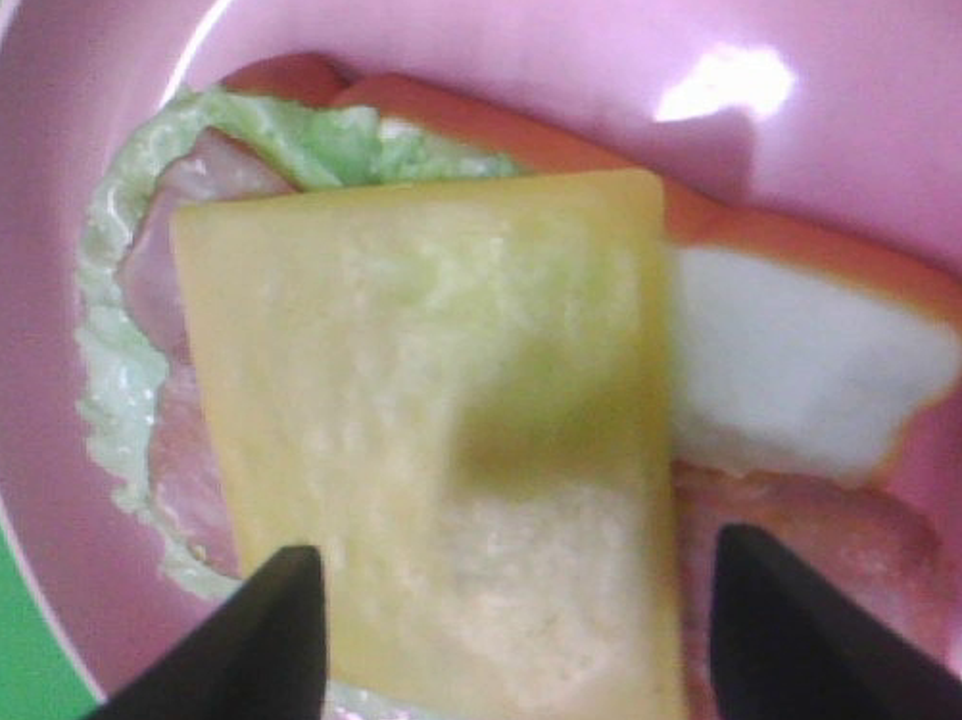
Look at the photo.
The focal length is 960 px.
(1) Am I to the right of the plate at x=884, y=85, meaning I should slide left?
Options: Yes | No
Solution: No
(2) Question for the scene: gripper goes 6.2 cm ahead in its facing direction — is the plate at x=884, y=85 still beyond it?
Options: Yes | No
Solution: No
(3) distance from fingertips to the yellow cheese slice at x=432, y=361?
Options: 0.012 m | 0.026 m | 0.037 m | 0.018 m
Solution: 0.037 m
